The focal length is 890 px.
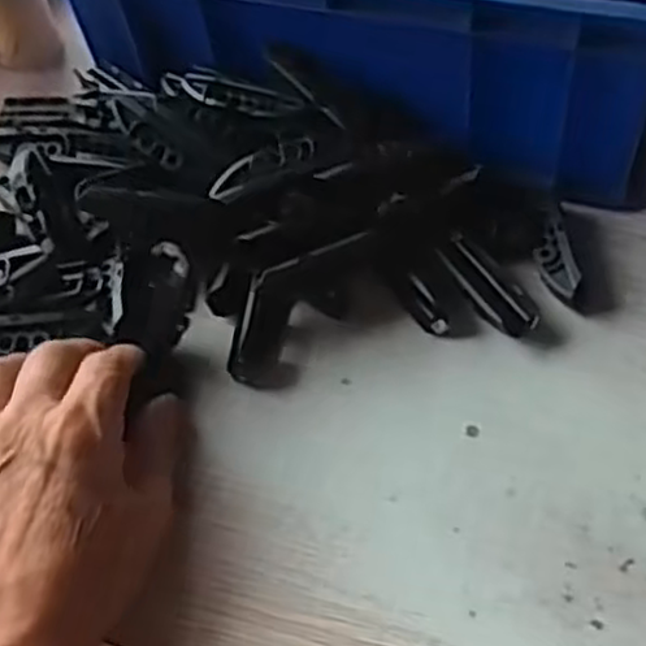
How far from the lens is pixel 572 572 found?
370mm

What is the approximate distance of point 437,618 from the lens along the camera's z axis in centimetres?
36.4

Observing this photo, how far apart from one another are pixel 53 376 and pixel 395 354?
161 millimetres

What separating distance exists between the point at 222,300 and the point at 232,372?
0.04m

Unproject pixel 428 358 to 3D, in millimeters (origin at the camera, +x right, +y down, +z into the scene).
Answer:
(52, 17, 436)

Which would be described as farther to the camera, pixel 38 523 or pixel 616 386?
pixel 616 386

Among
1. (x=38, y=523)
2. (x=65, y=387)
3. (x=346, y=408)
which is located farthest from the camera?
(x=346, y=408)

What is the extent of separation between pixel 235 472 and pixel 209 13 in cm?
23.8

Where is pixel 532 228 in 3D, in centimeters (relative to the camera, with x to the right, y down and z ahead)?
(10.7, -4.9, 45.3)

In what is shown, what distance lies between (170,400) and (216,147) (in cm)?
13.2

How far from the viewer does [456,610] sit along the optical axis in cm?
36.5

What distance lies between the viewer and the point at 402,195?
46.1 cm

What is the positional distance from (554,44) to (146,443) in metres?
0.26

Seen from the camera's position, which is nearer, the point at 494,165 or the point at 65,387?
the point at 65,387

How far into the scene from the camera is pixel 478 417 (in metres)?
0.41

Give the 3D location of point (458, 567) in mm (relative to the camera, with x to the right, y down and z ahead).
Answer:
(57, 102, 375)

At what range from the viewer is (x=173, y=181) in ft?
1.51

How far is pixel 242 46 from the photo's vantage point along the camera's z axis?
0.47 meters

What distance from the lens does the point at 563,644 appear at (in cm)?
35.3

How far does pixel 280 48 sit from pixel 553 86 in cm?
14.1

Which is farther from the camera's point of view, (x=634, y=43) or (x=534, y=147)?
(x=534, y=147)

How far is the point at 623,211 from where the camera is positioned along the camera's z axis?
18.82 inches

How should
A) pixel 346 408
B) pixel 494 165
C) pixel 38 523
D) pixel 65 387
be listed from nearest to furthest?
pixel 38 523 < pixel 65 387 < pixel 346 408 < pixel 494 165
